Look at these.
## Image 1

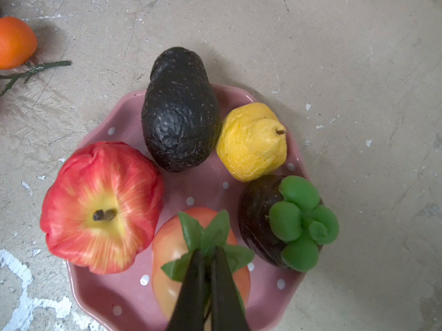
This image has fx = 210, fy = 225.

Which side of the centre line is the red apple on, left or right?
Left
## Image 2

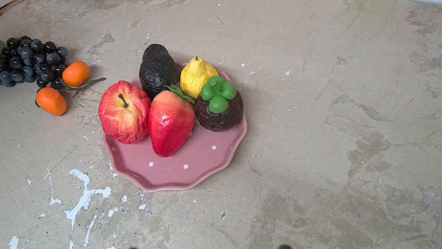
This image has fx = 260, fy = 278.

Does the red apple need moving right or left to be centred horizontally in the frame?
Right
